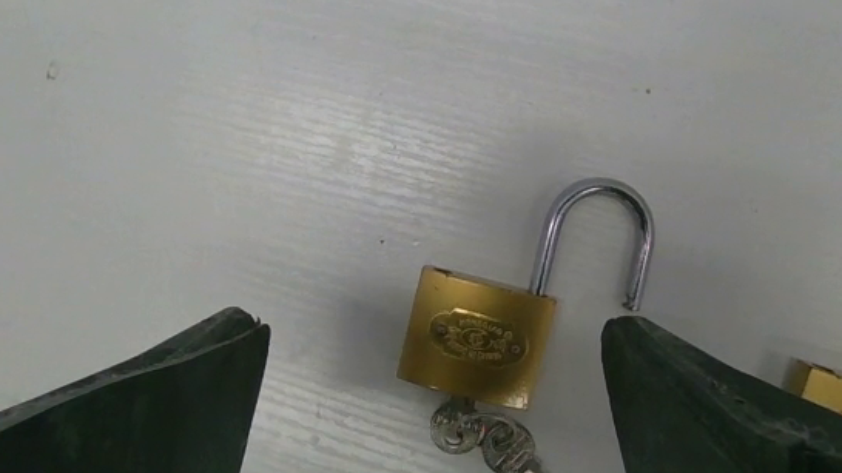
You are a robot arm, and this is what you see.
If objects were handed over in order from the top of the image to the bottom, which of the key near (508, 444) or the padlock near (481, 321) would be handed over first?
The padlock.
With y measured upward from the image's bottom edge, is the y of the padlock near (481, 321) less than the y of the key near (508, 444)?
No.
